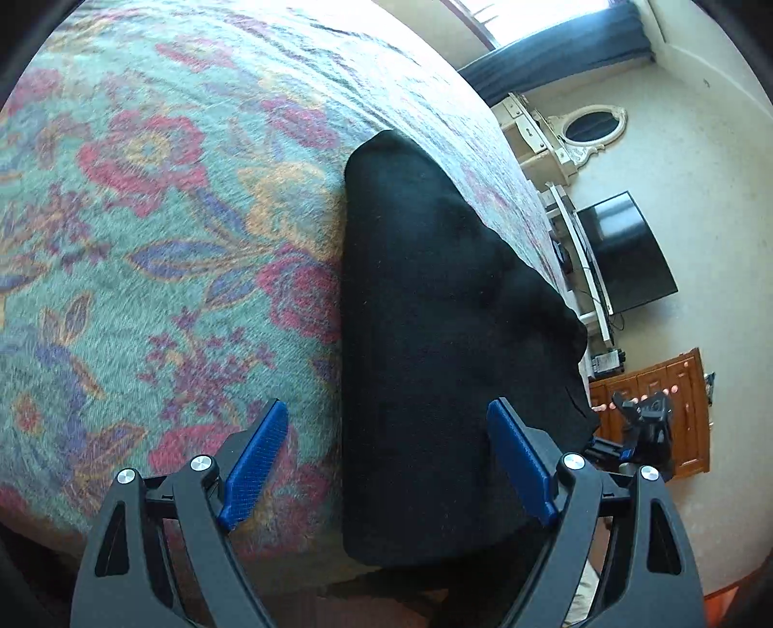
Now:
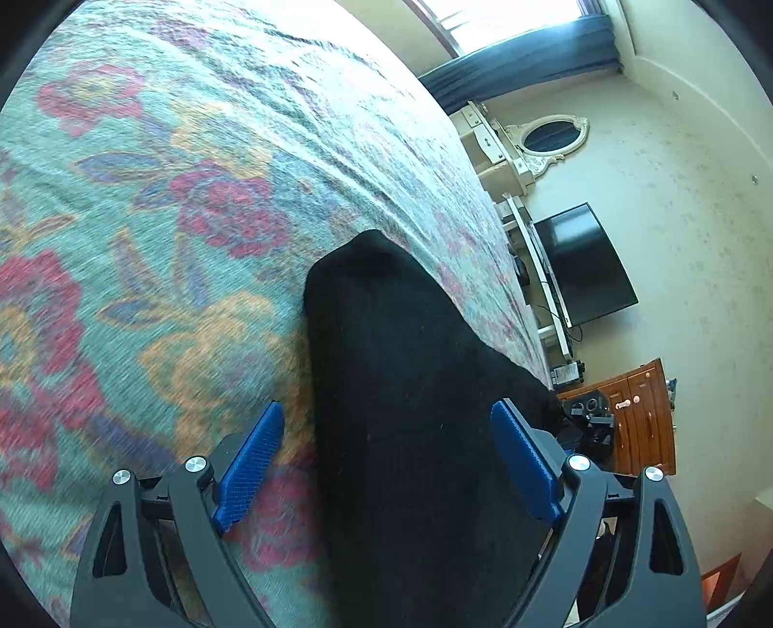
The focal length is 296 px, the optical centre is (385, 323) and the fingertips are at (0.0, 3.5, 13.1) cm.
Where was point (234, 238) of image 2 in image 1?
[301, 137]
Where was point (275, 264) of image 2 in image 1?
[328, 156]
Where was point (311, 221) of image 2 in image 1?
[354, 140]
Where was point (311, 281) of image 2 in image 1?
[352, 166]
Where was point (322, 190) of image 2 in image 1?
[362, 125]
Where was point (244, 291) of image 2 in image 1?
[307, 163]
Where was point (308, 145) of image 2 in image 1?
[352, 100]
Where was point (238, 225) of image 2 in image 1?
[304, 131]
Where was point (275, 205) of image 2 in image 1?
[328, 126]
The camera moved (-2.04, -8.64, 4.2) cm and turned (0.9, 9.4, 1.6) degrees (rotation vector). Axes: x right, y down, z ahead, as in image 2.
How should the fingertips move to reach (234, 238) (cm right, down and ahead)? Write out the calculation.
Same point in image 1: (301, 137)
Lens distortion: too large to triangulate
Depth by eye ≈ 11.6 cm
Right of the camera ≈ -6.8 cm
Down from the camera ≈ -3.8 cm
From the fingertips = (right, down, depth) − fingertips = (-6.8, -3.8, 11.6) − (0.0, 3.5, 13.1) = (-6.8, -7.3, -1.5) cm
Would the fingertips close on that exact spot? no
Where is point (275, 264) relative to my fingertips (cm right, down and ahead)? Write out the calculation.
Same point in image 1: (328, 156)
Lens distortion: too large to triangulate
Depth by eye ≈ 13.2 cm
Right of the camera ≈ -5.3 cm
Down from the camera ≈ -2.8 cm
From the fingertips = (right, down, depth) − fingertips = (-5.3, -2.8, 13.2) − (0.0, 3.5, 13.1) = (-5.3, -6.3, 0.1) cm
Would the fingertips close on that exact spot? no
